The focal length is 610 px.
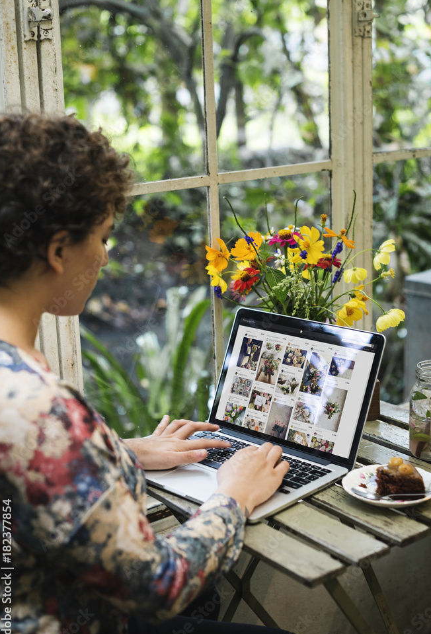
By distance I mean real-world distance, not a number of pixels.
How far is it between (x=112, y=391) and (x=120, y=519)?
1398 mm

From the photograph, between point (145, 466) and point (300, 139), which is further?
point (300, 139)

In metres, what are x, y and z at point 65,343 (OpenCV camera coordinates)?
(-0.35, 0.06, 1.44)

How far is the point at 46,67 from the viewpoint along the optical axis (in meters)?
1.33

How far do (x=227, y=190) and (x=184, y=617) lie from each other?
6.70ft

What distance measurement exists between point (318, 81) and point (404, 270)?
107 centimetres

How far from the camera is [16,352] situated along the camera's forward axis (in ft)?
2.66

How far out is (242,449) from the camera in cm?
121

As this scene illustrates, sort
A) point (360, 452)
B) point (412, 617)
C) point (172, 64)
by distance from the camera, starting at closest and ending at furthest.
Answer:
point (360, 452)
point (412, 617)
point (172, 64)

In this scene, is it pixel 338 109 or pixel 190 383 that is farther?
pixel 190 383

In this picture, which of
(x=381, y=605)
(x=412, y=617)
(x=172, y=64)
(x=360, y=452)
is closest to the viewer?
(x=381, y=605)

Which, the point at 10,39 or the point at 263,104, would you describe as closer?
the point at 10,39

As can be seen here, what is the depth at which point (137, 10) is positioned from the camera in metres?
2.87

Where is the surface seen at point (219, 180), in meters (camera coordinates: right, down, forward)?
(0.01, -0.37, 1.65)

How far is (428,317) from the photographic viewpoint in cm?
265

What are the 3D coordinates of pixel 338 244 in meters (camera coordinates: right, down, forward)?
(0.31, -0.18, 1.56)

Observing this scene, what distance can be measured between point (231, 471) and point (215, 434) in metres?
0.33

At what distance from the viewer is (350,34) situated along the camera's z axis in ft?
6.02

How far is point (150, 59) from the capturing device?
331cm

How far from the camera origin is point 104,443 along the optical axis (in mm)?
823

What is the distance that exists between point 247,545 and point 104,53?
9.22ft

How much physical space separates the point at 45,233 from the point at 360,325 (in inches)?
53.1

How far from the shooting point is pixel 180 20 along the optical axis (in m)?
2.98
